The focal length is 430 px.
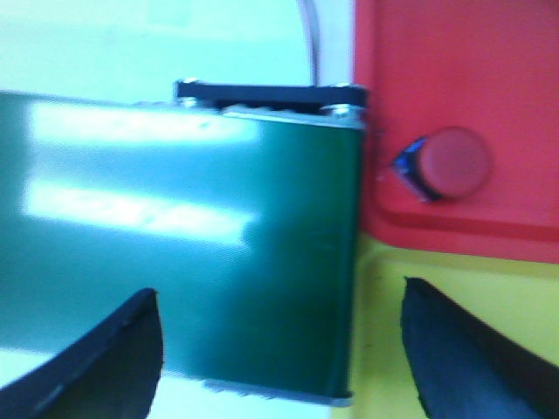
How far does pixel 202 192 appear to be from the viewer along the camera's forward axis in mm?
239

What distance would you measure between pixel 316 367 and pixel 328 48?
221 millimetres

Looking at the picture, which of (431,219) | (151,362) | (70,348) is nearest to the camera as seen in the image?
(70,348)

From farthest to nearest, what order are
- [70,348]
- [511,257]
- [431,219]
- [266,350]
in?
[431,219] → [511,257] → [266,350] → [70,348]

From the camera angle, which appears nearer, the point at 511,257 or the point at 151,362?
the point at 151,362

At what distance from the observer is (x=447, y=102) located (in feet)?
1.02

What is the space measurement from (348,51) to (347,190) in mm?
132

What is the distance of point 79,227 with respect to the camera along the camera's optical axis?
23.8 cm

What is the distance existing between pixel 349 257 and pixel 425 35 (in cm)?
18.3

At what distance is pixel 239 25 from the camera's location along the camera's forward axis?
0.32 m

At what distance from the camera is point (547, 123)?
0.31 meters

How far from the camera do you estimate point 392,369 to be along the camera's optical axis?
0.986 ft

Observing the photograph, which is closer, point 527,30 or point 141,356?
point 141,356

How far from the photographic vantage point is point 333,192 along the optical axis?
239 millimetres

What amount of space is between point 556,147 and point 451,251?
0.384 feet

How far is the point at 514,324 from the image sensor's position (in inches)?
11.90

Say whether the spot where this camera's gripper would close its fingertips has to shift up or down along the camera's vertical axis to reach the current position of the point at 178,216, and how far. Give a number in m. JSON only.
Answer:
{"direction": "up", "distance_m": 0.022}

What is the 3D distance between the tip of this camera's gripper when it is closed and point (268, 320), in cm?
12.3

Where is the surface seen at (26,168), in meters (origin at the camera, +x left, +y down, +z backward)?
(0.138, -0.017, -0.240)

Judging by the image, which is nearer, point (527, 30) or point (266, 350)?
point (266, 350)

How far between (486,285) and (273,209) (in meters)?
0.17

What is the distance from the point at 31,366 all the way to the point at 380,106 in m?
0.31

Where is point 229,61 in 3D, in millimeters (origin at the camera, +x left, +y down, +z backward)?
(35, -102, -319)

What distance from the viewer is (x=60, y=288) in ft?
0.77

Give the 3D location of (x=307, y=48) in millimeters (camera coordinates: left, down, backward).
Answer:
(-23, -112, -319)

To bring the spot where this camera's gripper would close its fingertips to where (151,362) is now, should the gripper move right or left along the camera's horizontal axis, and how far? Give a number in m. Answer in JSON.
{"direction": "left", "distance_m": 0.033}

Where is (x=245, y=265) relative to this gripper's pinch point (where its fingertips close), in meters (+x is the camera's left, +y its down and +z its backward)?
(0.020, 0.005, -0.120)
